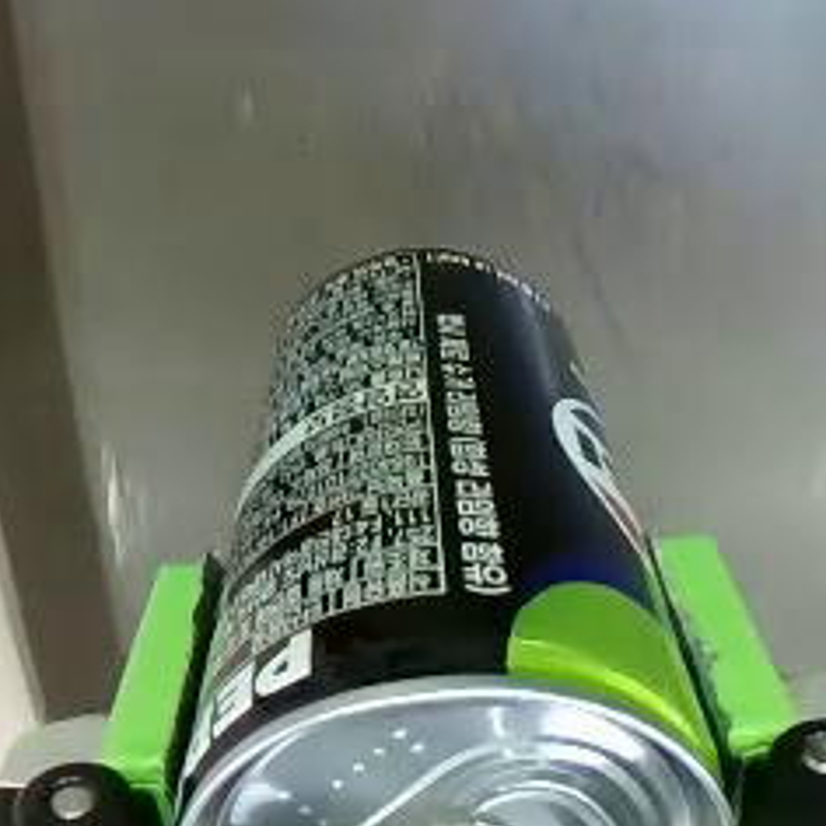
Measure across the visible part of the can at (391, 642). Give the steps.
Physical size: about 4.5 cm
Edge pixels: (211, 642), (680, 642)
Size in the image = 680 - 211 = 469 px
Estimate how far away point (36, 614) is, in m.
0.293
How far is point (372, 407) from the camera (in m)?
0.148
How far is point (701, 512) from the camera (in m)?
0.304
